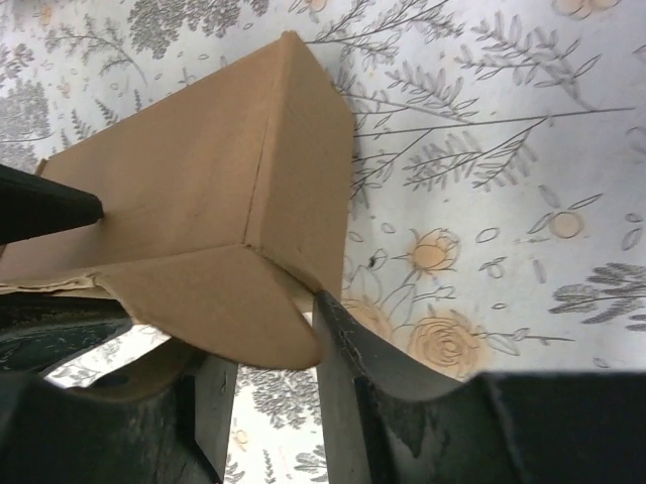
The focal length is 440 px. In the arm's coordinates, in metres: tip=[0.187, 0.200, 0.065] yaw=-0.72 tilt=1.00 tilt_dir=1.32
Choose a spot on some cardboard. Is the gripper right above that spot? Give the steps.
Cardboard: at (216, 173)
Going straight down, the gripper lands at: (354, 283)
Gap right in the image ~ -0.017 m
Gap up in the image ~ 0.044 m
Image right, in the arm's axes = (cos(yaw), sin(yaw)) = (cos(-0.72), sin(-0.72)) = (0.752, -0.659)
Image up, in the arm's axes = (-sin(yaw), cos(yaw)) = (0.659, 0.752)
Move = gap right * image right + gap up * image up = -0.017 * (0.752, -0.659) + 0.044 * (0.659, 0.752) = (0.016, 0.044) m
New position = tip + move = (0.187, 0.200) + (0.016, 0.044) = (0.203, 0.244) m
Length of the move = sqrt(0.016**2 + 0.044**2) = 0.047 m
Lined up (within 0.02 m)? 0.047 >= 0.02, so no
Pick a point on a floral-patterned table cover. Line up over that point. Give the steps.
Floral-patterned table cover: at (525, 242)
Going straight down, the gripper lands at: (354, 283)
Gap right in the image ~ 0.069 m
Gap up in the image ~ 0.019 m
Image right, in the arm's axes = (cos(yaw), sin(yaw)) = (cos(-0.72), sin(-0.72)) = (0.752, -0.659)
Image up, in the arm's axes = (-sin(yaw), cos(yaw)) = (0.659, 0.752)
Move = gap right * image right + gap up * image up = 0.069 * (0.752, -0.659) + 0.019 * (0.659, 0.752) = (0.064, -0.031) m
New position = tip + move = (0.187, 0.200) + (0.064, -0.031) = (0.251, 0.169) m
Length of the move = sqrt(0.064**2 + (-0.031)**2) = 0.071 m
Already lined up (within 0.02 m)? 0.071 >= 0.02, so no
